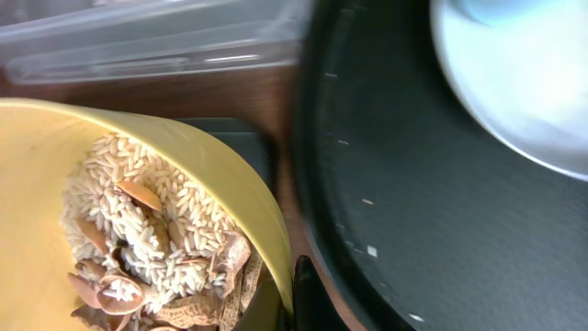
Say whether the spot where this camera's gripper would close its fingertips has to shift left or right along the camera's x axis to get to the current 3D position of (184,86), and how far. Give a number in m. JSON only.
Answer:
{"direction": "left", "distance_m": 0.088}

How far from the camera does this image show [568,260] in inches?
6.57

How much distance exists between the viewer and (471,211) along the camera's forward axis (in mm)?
180

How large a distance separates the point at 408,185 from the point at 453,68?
7.3 cm

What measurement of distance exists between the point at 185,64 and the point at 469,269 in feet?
0.816

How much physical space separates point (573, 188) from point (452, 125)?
7.1 centimetres

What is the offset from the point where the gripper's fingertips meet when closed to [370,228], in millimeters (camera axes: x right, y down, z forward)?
(52, 8, 107)

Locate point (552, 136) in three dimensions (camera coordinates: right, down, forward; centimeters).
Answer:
(14.0, -1.6, 16.0)

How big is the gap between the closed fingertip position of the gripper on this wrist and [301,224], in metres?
0.122

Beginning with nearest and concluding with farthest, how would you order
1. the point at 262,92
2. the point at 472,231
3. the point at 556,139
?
the point at 556,139 < the point at 472,231 < the point at 262,92

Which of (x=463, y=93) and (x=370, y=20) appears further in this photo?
(x=370, y=20)

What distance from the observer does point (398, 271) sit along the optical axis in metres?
0.199

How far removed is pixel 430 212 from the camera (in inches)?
7.41

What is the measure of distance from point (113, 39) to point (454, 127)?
281mm

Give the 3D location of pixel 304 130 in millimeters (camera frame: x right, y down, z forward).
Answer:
(7, -24, 200)

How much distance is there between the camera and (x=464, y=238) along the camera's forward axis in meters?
0.183

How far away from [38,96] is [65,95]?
1.61 inches

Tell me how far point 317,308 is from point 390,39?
174mm

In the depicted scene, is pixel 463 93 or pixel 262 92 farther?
pixel 262 92

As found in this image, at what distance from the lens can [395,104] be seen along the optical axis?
7.44 inches

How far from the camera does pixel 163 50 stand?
0.790 feet

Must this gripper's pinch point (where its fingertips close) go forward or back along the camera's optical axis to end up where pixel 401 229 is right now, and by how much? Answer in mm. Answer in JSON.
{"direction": "forward", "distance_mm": 100}

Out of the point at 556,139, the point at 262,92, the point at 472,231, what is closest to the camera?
the point at 556,139

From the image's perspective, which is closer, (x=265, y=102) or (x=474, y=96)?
(x=474, y=96)

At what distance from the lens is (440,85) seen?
0.179 metres

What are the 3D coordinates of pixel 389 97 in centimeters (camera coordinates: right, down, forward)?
(6.0, -4.4, 19.0)

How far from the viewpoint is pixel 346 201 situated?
0.674ft
